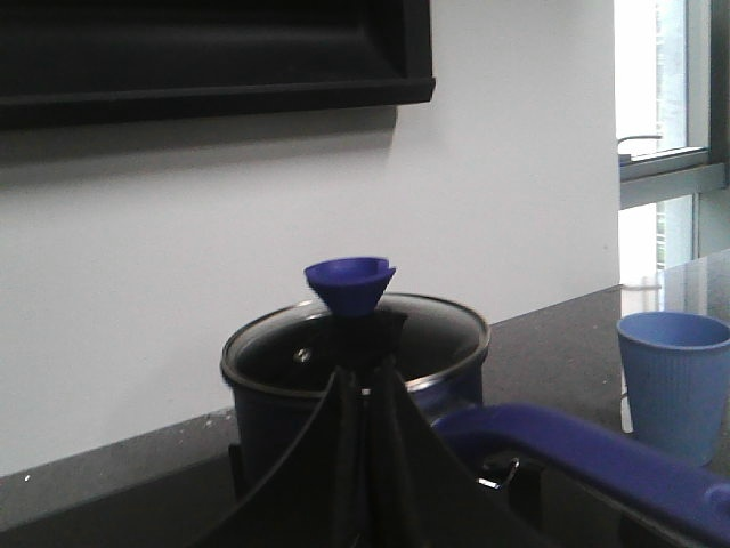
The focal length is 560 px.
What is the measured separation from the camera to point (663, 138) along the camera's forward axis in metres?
1.58

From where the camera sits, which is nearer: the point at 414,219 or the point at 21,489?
the point at 21,489

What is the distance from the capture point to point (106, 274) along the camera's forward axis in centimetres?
52.5

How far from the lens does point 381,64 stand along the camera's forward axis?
22.55 inches

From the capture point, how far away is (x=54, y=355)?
0.52 metres

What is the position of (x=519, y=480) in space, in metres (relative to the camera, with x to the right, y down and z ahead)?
(0.095, 0.143, 0.349)

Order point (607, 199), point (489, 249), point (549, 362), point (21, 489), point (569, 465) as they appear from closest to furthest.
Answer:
1. point (569, 465)
2. point (21, 489)
3. point (549, 362)
4. point (489, 249)
5. point (607, 199)

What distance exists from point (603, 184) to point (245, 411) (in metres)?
0.69

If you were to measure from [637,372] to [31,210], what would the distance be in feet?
1.70

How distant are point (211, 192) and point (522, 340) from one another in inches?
16.47

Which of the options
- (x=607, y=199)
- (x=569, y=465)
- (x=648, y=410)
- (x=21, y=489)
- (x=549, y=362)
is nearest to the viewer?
(x=569, y=465)

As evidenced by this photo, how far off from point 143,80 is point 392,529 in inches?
19.05

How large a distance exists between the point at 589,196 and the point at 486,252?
20.2 centimetres

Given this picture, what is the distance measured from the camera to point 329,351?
1.104 feet

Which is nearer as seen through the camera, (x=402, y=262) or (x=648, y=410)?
(x=648, y=410)

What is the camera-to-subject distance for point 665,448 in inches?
17.10

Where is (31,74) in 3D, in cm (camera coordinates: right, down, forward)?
(-26.2, -13.6, 44.2)

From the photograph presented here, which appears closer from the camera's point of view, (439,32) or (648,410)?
(648,410)

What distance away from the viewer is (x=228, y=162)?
0.56 metres

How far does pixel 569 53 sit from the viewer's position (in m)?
0.76

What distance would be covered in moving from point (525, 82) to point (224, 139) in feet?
1.32

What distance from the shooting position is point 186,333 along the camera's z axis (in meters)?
0.57

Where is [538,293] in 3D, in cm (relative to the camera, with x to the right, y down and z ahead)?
(24.8, 6.5, 80.3)
